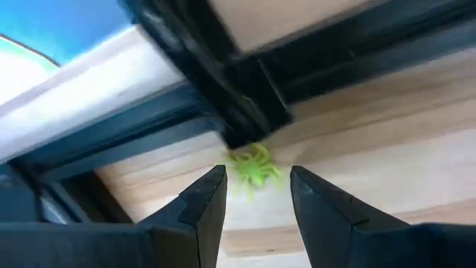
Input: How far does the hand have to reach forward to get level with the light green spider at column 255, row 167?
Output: 0.5 cm
